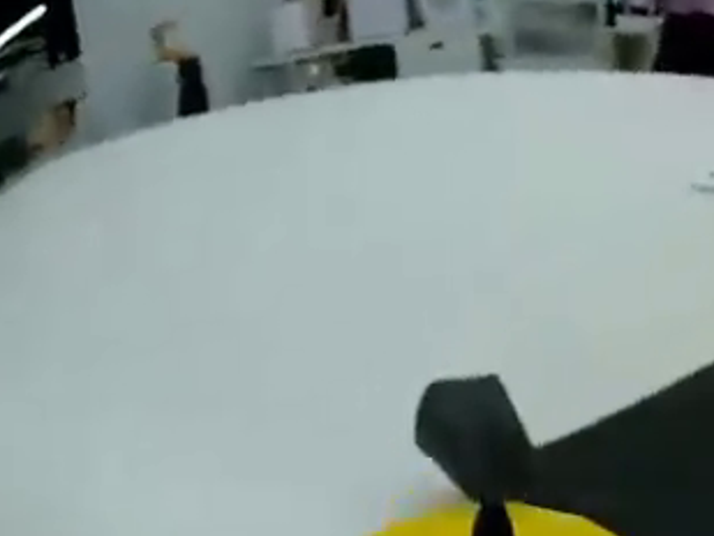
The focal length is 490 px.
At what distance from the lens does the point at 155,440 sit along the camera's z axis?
0.239 metres

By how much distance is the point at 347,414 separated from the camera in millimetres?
227

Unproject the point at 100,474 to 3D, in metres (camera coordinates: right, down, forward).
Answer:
(-0.147, 0.104, 0.224)

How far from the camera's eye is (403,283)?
31.4cm

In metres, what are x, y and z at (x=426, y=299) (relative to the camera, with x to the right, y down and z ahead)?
(0.042, 0.019, 0.293)

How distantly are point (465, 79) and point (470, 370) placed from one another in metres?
0.781

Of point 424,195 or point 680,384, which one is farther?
point 424,195

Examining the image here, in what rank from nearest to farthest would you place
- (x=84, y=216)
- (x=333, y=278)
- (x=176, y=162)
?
(x=333, y=278) < (x=84, y=216) < (x=176, y=162)

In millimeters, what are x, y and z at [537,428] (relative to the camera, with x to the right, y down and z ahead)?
(75, 70, 193)

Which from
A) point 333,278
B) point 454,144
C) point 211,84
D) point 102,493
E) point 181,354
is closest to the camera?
point 102,493

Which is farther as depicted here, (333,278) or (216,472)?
(333,278)

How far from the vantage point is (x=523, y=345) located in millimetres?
240

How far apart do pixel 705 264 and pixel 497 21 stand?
2129 mm

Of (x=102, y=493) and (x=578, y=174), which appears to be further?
(x=578, y=174)

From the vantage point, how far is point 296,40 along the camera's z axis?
2.308 meters

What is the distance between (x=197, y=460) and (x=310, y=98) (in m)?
0.869

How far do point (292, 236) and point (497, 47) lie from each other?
206.1 cm

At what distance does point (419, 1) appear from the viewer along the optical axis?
212.8 cm

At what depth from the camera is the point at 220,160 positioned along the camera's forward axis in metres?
0.692

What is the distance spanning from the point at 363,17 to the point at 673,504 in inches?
94.75

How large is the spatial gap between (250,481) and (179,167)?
62.0cm

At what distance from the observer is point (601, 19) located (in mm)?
1774

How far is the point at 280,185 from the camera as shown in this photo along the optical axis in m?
0.527
